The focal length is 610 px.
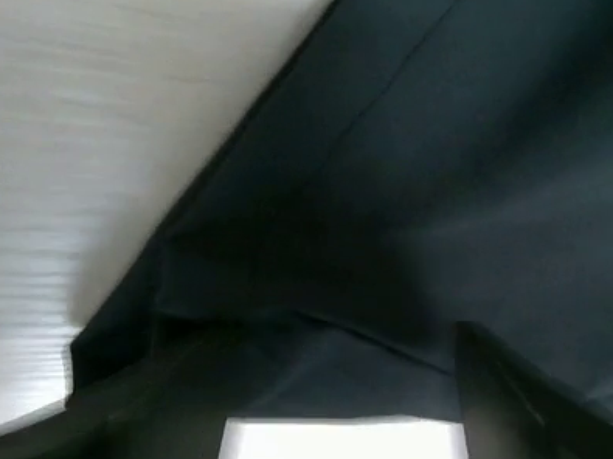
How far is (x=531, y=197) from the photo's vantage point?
132 mm

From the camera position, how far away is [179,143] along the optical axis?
11.8 cm

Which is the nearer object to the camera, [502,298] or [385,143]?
[385,143]

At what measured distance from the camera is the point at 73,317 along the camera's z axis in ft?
0.492

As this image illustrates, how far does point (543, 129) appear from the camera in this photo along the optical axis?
0.120 m

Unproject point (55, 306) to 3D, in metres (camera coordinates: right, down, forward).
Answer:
(-0.058, 0.018, 0.145)

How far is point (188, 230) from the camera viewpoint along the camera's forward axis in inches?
5.15

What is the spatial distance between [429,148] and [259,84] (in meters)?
0.036

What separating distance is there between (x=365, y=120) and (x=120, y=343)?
0.080m

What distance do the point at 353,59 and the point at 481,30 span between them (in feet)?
0.077

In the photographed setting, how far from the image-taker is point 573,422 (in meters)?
0.079

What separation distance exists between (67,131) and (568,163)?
0.097m

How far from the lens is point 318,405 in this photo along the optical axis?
17.7 centimetres

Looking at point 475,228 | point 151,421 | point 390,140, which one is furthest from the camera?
point 475,228

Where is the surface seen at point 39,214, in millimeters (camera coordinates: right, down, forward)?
(-52, -3, 124)

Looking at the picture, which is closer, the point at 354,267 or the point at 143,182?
the point at 143,182

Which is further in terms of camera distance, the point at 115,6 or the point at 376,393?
the point at 376,393

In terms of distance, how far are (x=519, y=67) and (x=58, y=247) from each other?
0.099 meters

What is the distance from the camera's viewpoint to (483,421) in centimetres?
10.3

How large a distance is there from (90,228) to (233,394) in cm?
5.5

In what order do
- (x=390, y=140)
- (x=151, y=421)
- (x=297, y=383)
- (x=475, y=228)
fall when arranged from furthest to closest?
(x=297, y=383)
(x=475, y=228)
(x=390, y=140)
(x=151, y=421)

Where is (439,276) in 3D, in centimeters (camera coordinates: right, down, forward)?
(3.4, 1.2, 15.2)

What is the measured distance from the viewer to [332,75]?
4.29 inches
